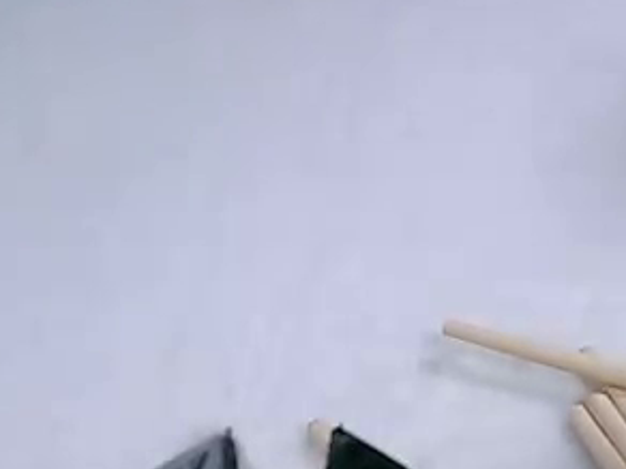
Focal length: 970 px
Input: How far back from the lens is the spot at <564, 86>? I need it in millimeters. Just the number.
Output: 326
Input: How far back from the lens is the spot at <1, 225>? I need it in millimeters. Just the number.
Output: 329
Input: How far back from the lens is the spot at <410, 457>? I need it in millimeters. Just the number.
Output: 230
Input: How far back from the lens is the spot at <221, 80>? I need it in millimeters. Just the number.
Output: 370
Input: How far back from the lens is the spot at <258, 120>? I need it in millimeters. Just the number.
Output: 346
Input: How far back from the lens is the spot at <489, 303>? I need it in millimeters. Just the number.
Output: 262
